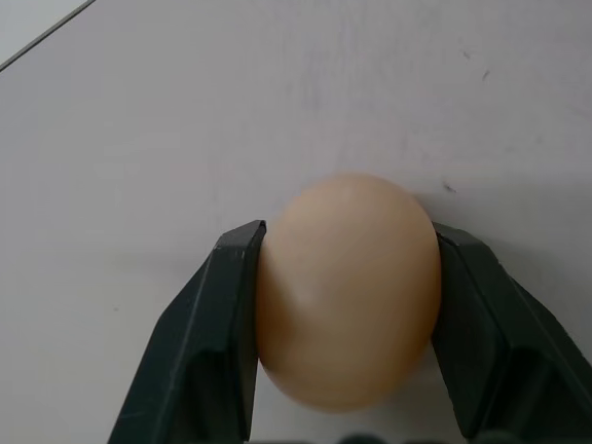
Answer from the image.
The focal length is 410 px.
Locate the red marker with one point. Not in this picture
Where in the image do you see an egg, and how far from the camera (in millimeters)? column 345, row 287, 73 mm
